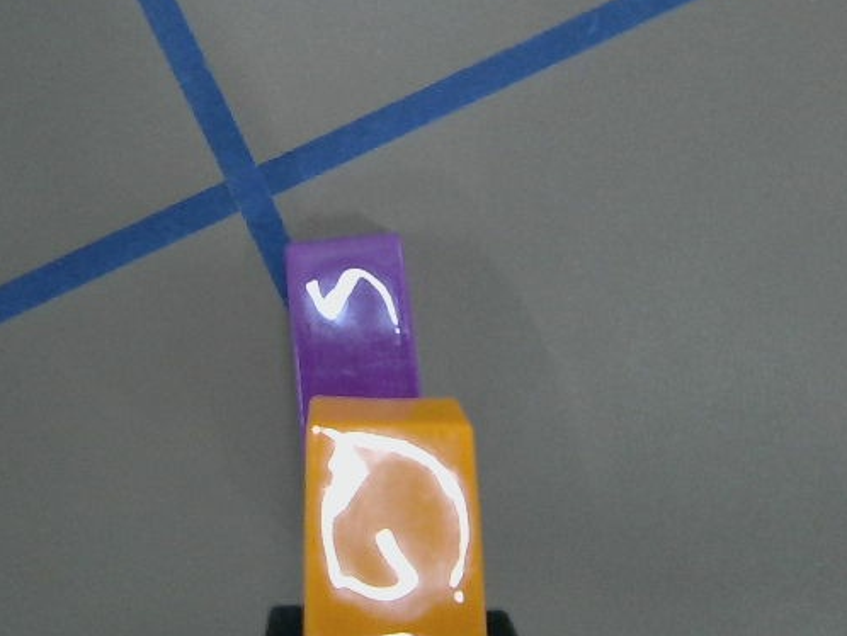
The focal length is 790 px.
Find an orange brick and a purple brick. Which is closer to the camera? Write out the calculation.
Orange brick: pixel (388, 519), depth ≈ 14.3 cm
Purple brick: pixel (352, 325), depth ≈ 19.9 cm
Depths: 14.3 < 19.9
Closer: orange brick
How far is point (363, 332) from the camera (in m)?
0.198
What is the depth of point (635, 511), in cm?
23.0
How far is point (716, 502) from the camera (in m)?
0.229
